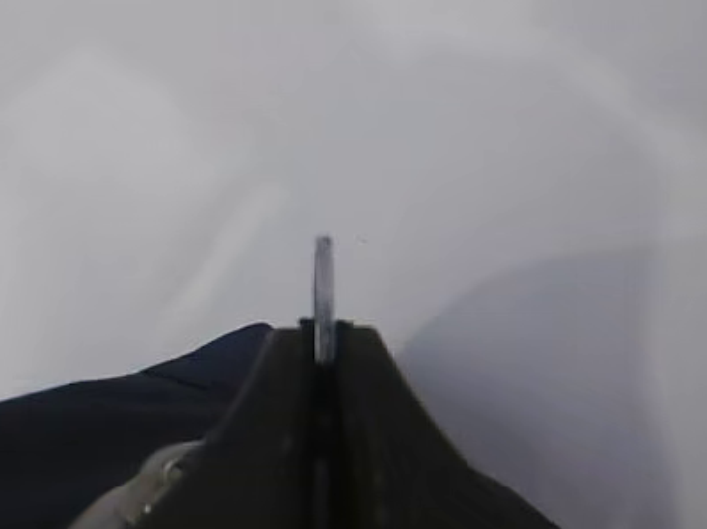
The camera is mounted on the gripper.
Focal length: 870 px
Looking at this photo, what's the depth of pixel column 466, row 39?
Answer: From the viewpoint of this photo, pixel column 466, row 39 is 38.5 cm away.
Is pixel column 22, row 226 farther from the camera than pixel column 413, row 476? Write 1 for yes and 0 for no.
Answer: 1
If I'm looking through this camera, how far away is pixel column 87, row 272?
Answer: From the viewpoint of this photo, pixel column 87, row 272 is 42.1 cm away.
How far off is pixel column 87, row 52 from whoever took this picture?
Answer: Pixel column 87, row 52 appears at a camera distance of 47.2 cm.
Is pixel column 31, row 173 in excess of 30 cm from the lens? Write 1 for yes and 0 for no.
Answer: 1
